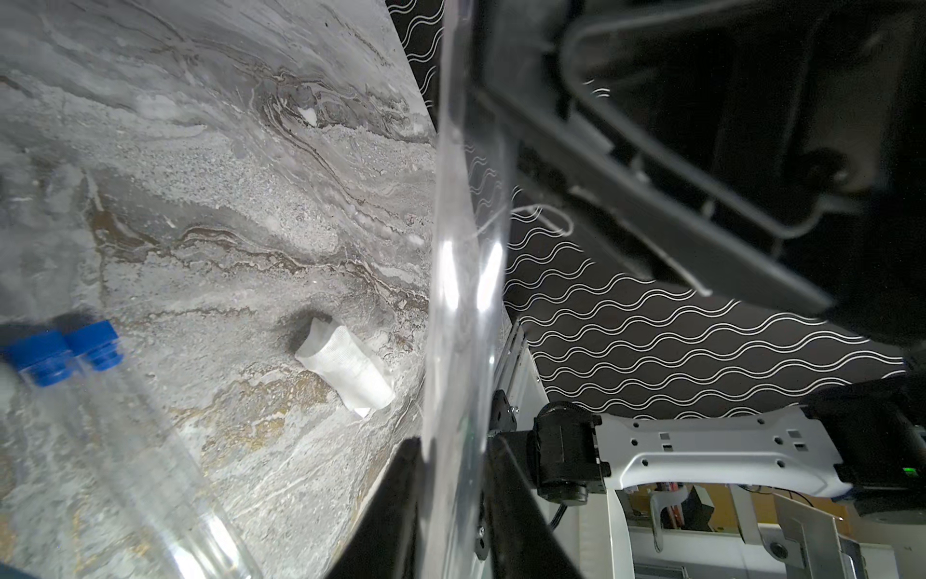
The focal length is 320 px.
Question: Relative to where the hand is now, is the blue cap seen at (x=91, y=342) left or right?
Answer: left

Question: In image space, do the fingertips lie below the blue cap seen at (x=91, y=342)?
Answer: yes

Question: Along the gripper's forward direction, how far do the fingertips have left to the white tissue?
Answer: 13.9 cm

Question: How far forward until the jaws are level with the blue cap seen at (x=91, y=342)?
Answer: 5.6 cm

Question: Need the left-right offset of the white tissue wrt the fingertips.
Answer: 9.6 cm left

